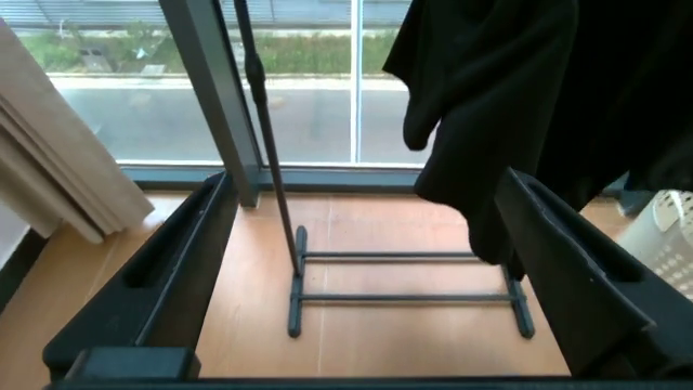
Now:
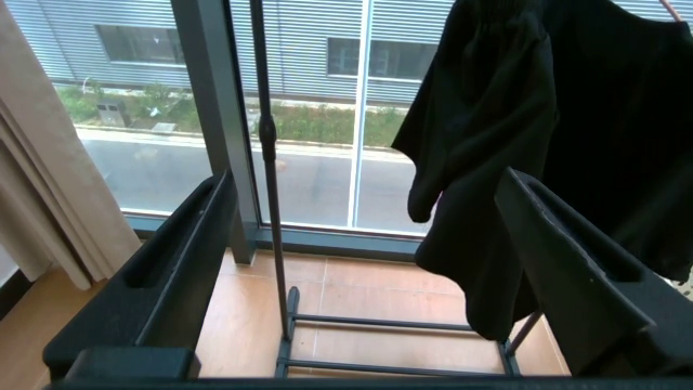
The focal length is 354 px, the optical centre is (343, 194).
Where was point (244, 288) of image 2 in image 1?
[252, 230]
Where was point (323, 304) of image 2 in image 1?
[330, 241]
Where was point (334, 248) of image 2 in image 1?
[338, 185]
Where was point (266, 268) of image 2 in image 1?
[272, 209]
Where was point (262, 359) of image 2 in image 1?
[276, 295]
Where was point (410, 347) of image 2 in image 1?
[418, 275]
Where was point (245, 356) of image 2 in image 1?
[260, 294]
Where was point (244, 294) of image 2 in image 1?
[253, 236]
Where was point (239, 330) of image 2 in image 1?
[252, 270]
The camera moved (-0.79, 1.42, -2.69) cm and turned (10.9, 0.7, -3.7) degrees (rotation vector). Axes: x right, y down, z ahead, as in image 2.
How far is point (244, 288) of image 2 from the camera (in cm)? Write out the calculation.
In image 1: (252, 230)
Lens distortion: small
Without the rotation = (252, 230) rotated by (-10.9, -0.7, 3.7) degrees = (239, 294)
Parallax in y = 294 - 288 = 6 px, too small to triangulate
Depth by eye ~ 144.3 cm
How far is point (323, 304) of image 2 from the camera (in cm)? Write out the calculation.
In image 1: (330, 241)
Lens distortion: small
Without the rotation = (330, 241) rotated by (-10.9, -0.7, 3.7) degrees = (320, 311)
Parallax in y = 311 - 304 = 7 px, too small to triangulate
Depth by eye ~ 139.8 cm
